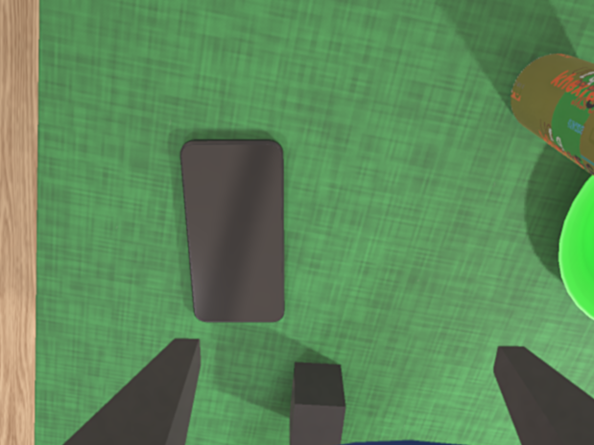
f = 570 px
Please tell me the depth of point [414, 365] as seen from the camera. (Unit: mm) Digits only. 489
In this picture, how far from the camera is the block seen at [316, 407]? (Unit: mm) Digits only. 441
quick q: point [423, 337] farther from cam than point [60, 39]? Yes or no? Yes
